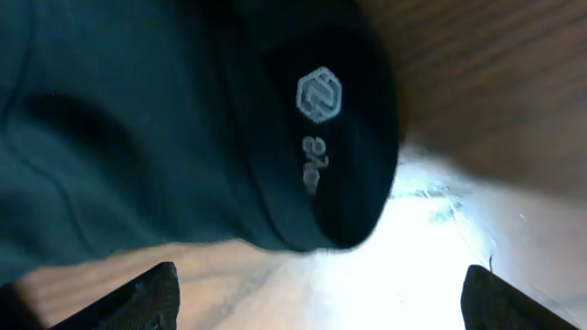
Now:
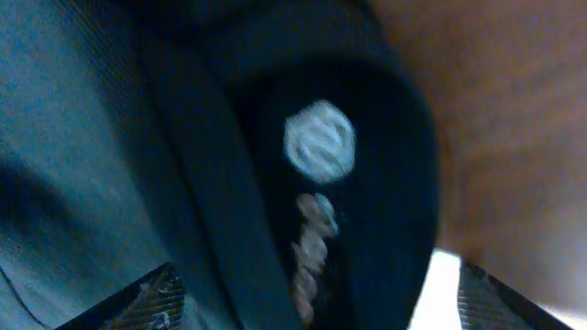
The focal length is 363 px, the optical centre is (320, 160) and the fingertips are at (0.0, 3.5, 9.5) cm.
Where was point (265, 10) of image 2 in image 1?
[284, 8]
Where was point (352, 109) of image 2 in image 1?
[340, 73]
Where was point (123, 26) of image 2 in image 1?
[192, 17]
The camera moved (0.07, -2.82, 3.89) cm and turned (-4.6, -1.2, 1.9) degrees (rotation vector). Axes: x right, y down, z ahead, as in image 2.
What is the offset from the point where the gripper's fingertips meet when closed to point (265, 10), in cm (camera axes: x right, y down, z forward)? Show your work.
Match in image 1: (284, 8)
Lens distortion: small
Without the rotation = (284, 8) rotated by (4.6, 1.2, -1.9) degrees = (285, -26)
Disparity in y = -26 − 10 = -36 px
Pixels from centre = -26 − 160 = -186 px
Depth = (focal length × move down − pixels from centre × move ahead) / disparity = (363 × (-2.82) − (-186) × 3.89) / (-36) = (-1023.66 − (-723.54)) / (-36) = -300.12 / (-36) = 8.3 cm
Right of the camera = (x − centre x) × depth / focal length = (265 − 320) × 8.3 / 363 = -1.3 cm
Down from the camera = (y − centre y) × depth / focal length = (10 − 160) × 8.3 / 363 = -3.4 cm
Offset = (right, down, depth) − fingertips = (-1.3, -3.4, 8.3) − (0.0, 3.5, 9.5) = (-1.3, -6.9, -1.2) cm
Between the fingers? no
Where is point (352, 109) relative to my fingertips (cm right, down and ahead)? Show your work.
Match in image 1: (340, 73)
Lens distortion: small
Without the rotation = (340, 73) rotated by (4.6, 1.2, -1.9) degrees = (345, 41)
Disparity in y = 41 − 109 = -68 px
Pixels from centre = 41 − 160 = -119 px
Depth = (focal length × move down − pixels from centre × move ahead) / disparity = (363 × (-2.82) − (-119) × 3.89) / (-68) = (-1023.66 − (-462.91)) / (-68) = -560.75 / (-68) = 8.2 cm
Right of the camera = (x − centre x) × depth / focal length = (352 − 320) × 8.2 / 363 = 0.7 cm
Down from the camera = (y − centre y) × depth / focal length = (109 − 160) × 8.2 / 363 = -1.2 cm
Offset = (right, down, depth) − fingertips = (0.7, -1.2, 8.2) − (0.0, 3.5, 9.5) = (0.7, -4.7, -1.3) cm
Between the fingers? no
